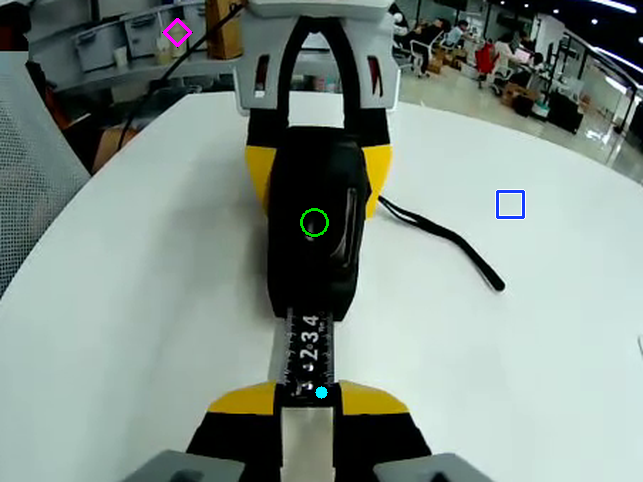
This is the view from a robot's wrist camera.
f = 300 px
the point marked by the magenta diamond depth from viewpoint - 32.0 in.
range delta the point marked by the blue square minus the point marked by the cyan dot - 6.3 in.
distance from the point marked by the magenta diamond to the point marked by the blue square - 45.6 in.
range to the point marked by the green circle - 5.5 in.
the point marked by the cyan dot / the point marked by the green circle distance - 3.0 in.
